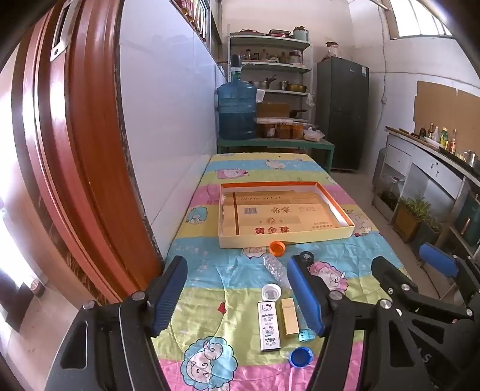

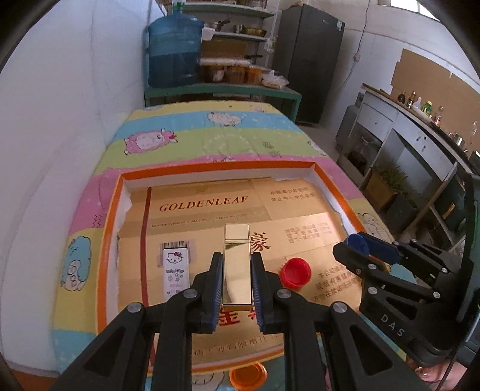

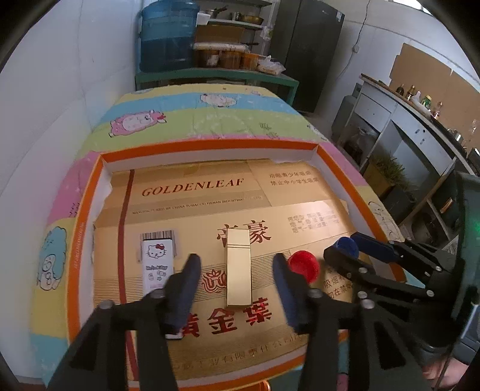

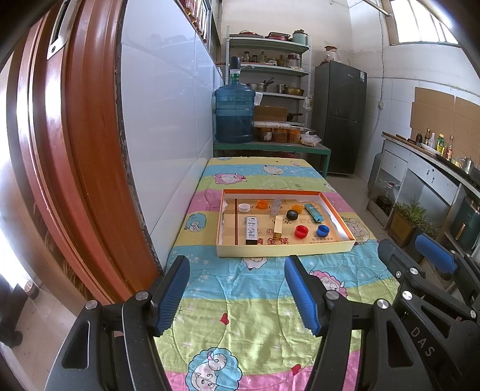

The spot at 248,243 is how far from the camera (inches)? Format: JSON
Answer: {"value_in": 14.9}
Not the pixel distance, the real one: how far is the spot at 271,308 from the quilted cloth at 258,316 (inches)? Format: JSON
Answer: {"value_in": 1.0}
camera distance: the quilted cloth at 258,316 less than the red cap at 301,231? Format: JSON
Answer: {"value": true}
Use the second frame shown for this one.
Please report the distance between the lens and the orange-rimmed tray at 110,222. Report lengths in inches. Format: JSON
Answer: {"value_in": 6.5}
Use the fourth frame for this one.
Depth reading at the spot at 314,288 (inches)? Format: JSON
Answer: {"value_in": 3.2}
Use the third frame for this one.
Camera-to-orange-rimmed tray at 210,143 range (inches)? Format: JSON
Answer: {"value_in": 8.2}
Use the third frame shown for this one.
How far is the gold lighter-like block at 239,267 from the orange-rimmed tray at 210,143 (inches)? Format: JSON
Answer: {"value_in": 5.8}
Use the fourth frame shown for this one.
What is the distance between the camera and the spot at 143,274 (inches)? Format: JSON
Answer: {"value_in": 10.0}
